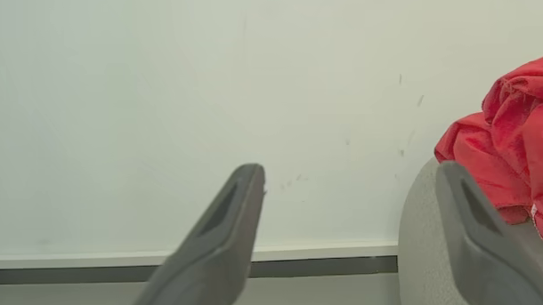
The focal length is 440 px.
- pixel (408, 279) or pixel (31, 100) in front: pixel (408, 279)
- pixel (413, 46) z-depth (centimeters): 63.5
- viewer distance to pixel (269, 295) (centimeters): 81.4
